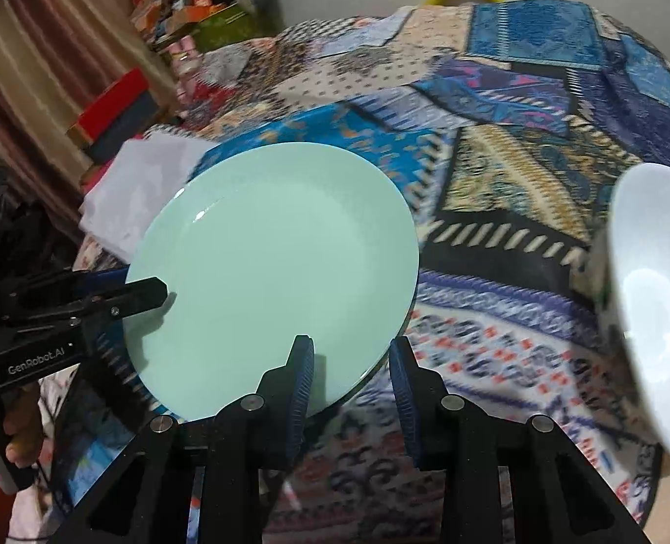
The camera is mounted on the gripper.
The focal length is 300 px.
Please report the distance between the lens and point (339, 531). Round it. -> Point (339, 531) sits about 9 centimeters away.
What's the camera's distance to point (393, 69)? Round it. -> I'd estimate 35 centimeters.
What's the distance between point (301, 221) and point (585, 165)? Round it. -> approx 17 centimeters
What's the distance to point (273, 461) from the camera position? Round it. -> It's roughly 6 centimeters from the lens.
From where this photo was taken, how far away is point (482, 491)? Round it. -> It's 4 centimeters away.
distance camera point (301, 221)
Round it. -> Estimated at 17 centimeters.
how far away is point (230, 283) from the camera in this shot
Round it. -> It's about 17 centimeters away.
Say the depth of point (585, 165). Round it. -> Close to 12 centimeters.
